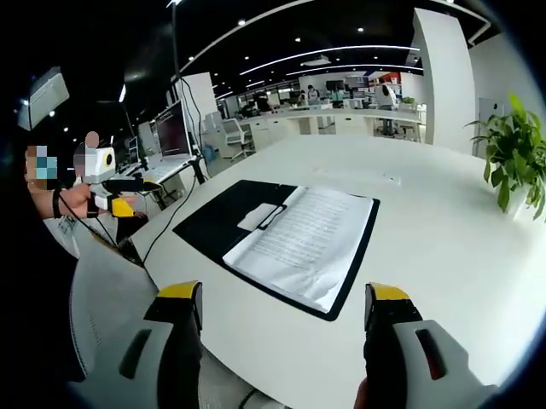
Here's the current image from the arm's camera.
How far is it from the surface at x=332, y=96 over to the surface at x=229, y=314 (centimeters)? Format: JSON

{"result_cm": 588.8}

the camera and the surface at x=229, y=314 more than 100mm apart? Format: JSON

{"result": true}

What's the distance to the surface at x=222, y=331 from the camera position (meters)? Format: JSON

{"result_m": 0.208}

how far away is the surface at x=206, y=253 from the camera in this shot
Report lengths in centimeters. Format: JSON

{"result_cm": 35.8}

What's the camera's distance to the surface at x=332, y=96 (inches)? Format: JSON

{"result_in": 180.7}

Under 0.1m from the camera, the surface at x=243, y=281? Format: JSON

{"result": false}

